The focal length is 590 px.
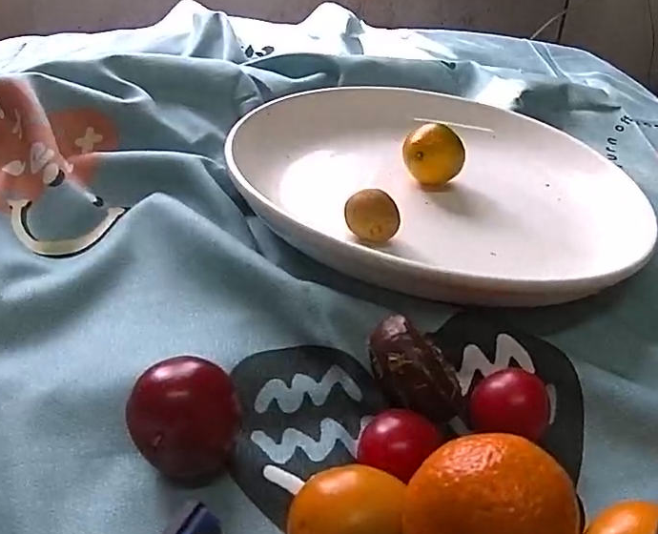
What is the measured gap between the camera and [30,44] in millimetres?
586

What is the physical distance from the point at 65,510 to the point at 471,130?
37.1 cm

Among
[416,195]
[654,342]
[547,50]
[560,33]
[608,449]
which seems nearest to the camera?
[608,449]

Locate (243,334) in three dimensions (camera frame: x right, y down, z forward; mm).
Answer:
(-35, 27, 239)

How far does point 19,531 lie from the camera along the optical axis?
0.160 meters

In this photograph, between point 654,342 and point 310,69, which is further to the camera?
point 310,69

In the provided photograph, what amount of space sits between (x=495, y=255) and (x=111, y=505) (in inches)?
8.76

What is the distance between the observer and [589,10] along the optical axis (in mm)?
1158

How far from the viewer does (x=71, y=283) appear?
0.258m

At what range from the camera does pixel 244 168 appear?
1.055 ft

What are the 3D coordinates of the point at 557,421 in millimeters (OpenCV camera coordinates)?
(92, 62, 220)

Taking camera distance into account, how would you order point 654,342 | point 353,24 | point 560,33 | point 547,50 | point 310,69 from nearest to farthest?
1. point 654,342
2. point 310,69
3. point 353,24
4. point 547,50
5. point 560,33

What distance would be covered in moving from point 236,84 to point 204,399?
0.295 m

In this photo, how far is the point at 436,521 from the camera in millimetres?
129

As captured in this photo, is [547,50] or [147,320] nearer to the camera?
[147,320]

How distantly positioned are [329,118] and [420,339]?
24.6 centimetres

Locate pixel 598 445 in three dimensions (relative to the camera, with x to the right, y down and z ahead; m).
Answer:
(0.108, 0.071, 0.211)

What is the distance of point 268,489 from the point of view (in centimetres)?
18.8

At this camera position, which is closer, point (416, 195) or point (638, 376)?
point (638, 376)

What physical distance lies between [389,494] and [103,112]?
1.024 ft

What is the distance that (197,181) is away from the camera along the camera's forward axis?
1.035ft

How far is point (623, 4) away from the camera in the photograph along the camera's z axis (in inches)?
45.86

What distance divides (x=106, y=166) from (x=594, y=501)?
31.3 cm
